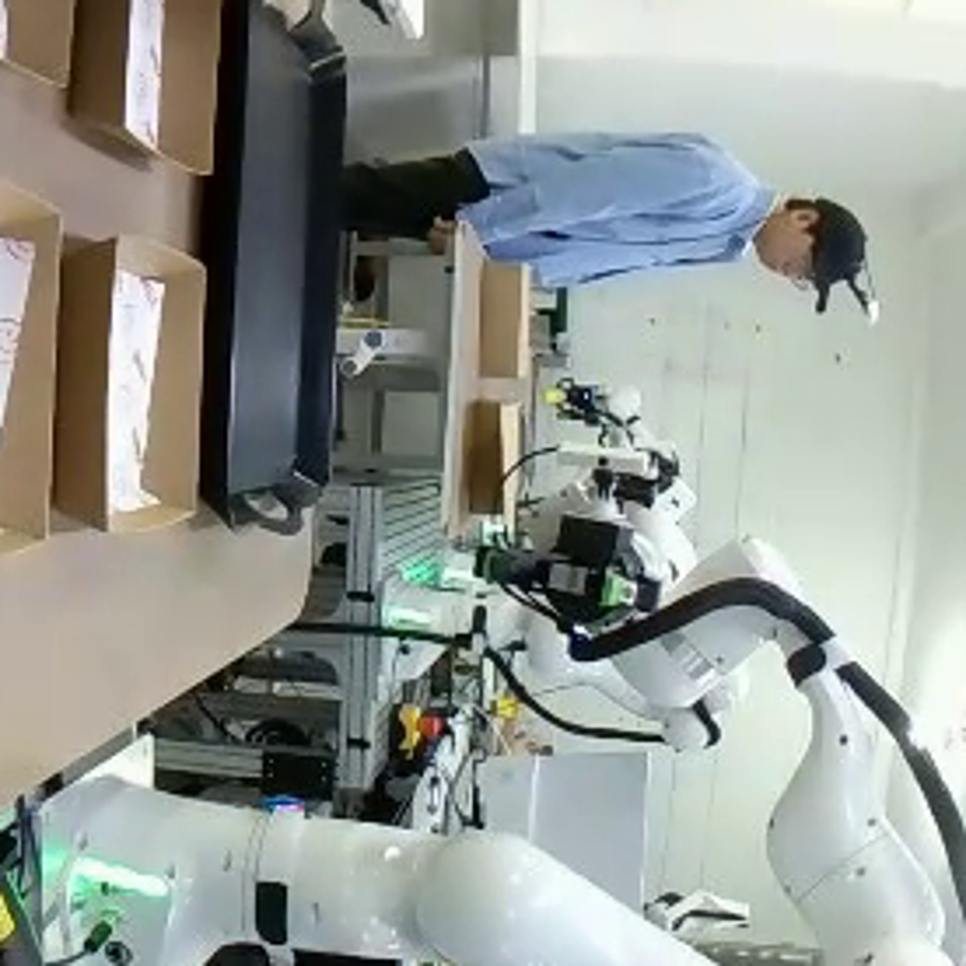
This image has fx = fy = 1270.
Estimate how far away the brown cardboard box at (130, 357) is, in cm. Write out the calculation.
Actual size ≈ 15.6 cm
Edges: (124, 530), (135, 240)
Apparent size = √((135 - 124)² + (530 - 240)²) = 290 px
Depth = focal length · actual size / apparent size = 1270 · 15.6 / 290 = 68.3 cm
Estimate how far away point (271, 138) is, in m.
0.853
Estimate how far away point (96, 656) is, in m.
0.680
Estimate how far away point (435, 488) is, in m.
2.775
